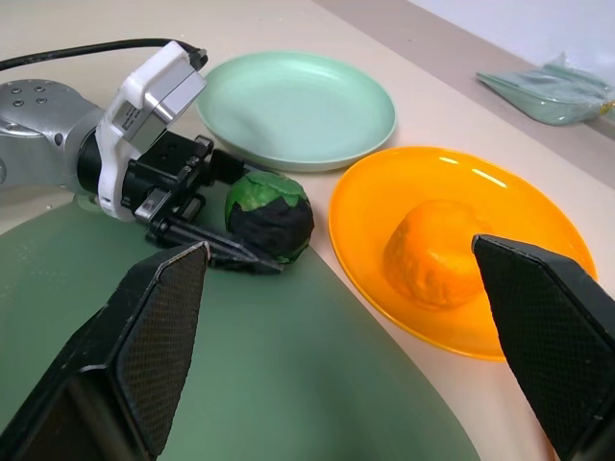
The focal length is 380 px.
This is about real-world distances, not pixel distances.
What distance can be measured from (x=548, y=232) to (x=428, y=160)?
11.4 cm

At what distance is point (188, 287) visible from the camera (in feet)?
0.28

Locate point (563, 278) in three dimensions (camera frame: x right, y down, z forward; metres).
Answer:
(0.049, 0.009, 0.070)

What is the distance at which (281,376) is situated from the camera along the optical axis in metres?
0.21

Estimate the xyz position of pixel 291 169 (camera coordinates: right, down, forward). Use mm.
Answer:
(-9, -51, 323)

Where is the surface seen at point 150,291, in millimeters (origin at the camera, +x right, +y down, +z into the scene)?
(-28, 11, 68)

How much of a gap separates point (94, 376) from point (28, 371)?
0.19 m

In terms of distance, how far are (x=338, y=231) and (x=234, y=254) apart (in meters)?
0.09

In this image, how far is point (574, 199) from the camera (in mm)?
357

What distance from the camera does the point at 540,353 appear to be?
7.3cm

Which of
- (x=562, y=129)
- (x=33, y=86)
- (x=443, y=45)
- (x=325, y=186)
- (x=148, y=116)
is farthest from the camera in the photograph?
(x=443, y=45)

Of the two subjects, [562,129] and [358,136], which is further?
[562,129]

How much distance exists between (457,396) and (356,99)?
31.0 centimetres

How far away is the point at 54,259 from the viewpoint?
0.24m

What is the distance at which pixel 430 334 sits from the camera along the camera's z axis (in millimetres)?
229

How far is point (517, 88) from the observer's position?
1.561 ft

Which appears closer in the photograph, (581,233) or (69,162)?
(69,162)

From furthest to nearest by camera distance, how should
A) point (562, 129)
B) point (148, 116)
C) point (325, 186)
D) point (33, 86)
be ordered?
point (562, 129) → point (325, 186) → point (33, 86) → point (148, 116)

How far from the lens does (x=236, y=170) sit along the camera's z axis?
284 millimetres

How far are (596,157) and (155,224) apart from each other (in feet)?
1.51

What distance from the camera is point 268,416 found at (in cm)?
19.8

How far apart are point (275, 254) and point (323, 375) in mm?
77

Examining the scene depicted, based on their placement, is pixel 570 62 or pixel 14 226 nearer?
pixel 14 226
